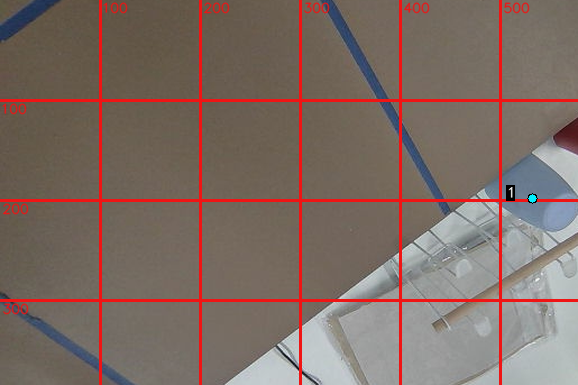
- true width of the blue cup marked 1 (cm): 7
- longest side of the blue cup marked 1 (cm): 10
